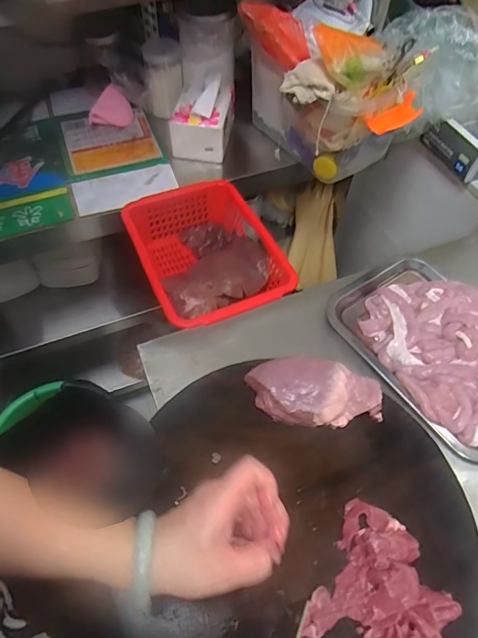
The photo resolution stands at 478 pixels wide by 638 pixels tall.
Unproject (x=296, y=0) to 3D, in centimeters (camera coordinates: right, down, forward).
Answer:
(8.1, -44.5, 63.0)

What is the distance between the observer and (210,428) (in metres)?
0.478

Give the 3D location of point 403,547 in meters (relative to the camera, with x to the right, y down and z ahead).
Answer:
(0.143, 0.199, 0.412)

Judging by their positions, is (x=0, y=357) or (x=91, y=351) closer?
(x=0, y=357)

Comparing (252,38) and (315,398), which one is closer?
(315,398)

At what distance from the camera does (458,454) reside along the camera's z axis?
50.1 cm

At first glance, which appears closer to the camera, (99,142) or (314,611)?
(314,611)

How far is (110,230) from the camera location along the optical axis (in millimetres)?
719

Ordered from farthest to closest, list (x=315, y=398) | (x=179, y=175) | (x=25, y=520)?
(x=179, y=175) > (x=315, y=398) > (x=25, y=520)

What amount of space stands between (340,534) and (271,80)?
649 mm

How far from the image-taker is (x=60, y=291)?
1.002 metres

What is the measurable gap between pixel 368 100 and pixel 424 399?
40.2cm

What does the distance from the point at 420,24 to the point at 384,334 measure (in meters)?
0.478

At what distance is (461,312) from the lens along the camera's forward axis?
56.4cm

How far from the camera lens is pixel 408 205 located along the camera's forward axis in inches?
37.80

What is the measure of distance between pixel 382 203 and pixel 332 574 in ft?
2.492

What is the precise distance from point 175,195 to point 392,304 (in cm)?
36.8

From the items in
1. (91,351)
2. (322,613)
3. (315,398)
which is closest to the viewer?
(322,613)

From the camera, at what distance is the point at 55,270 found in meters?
0.943

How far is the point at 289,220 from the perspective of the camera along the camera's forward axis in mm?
1025

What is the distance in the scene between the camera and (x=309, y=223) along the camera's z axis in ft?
3.371

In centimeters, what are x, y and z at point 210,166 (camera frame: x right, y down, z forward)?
(-4.8, -25.9, 76.4)

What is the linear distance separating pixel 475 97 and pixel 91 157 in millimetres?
611
